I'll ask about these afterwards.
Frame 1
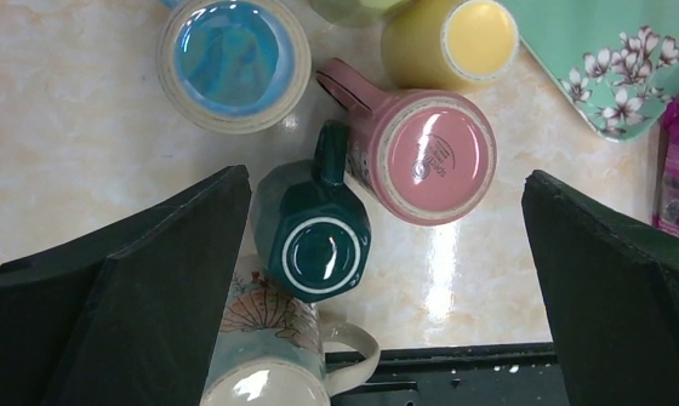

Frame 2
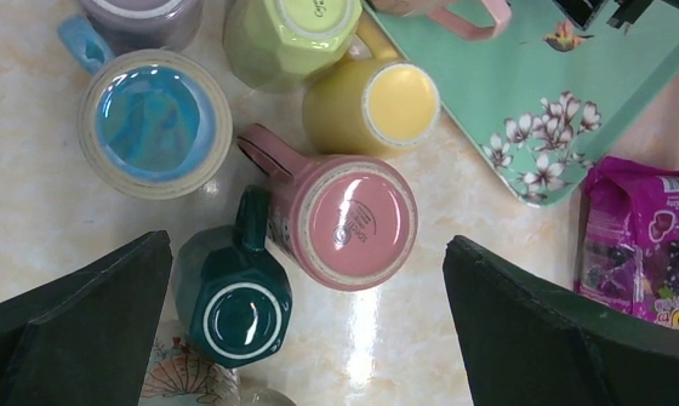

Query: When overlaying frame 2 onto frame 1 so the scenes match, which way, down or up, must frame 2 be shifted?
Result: Up.
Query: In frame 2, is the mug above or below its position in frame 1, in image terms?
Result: Below.
